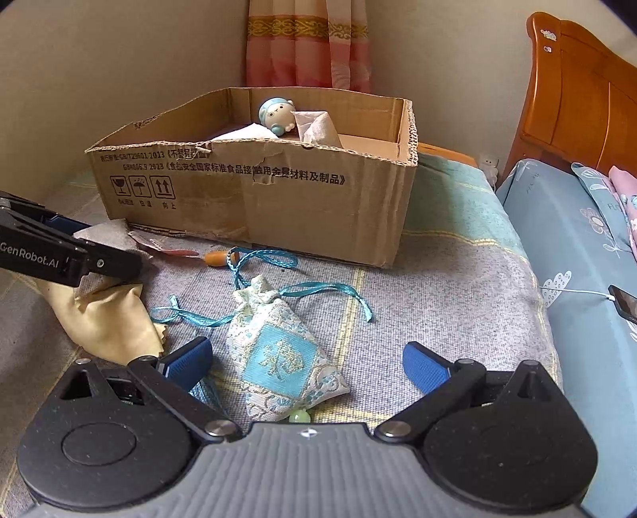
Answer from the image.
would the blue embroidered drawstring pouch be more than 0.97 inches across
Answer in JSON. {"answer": true}
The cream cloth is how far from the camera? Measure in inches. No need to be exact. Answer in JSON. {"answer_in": 6}
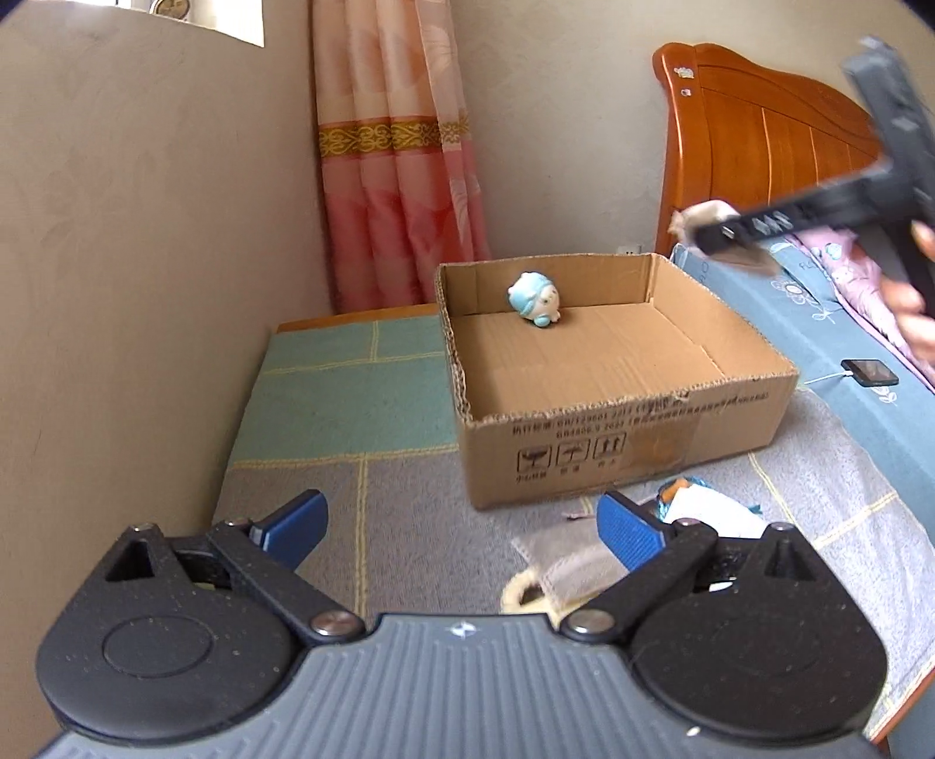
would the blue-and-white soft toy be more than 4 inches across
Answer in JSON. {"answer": false}
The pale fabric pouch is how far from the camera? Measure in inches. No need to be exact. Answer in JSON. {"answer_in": 8}
